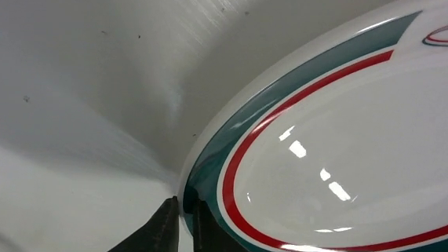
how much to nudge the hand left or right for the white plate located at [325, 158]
6.7cm to the right
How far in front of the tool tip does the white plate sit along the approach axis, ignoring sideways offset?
Approximately 1.5cm
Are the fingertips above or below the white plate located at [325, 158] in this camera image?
Below
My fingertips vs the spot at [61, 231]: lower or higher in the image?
Higher
